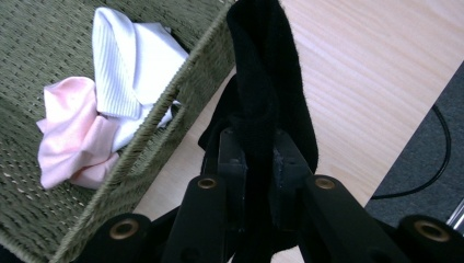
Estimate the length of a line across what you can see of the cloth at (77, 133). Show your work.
Real size ≈ 12.6 cm
Edge pixels: (75, 77), (79, 184)
Size in pixels = sqrt((79 - 75)^2 + (184 - 77)^2) = 107 px
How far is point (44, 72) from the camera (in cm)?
31.0
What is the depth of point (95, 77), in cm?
26.8
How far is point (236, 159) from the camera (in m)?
0.084
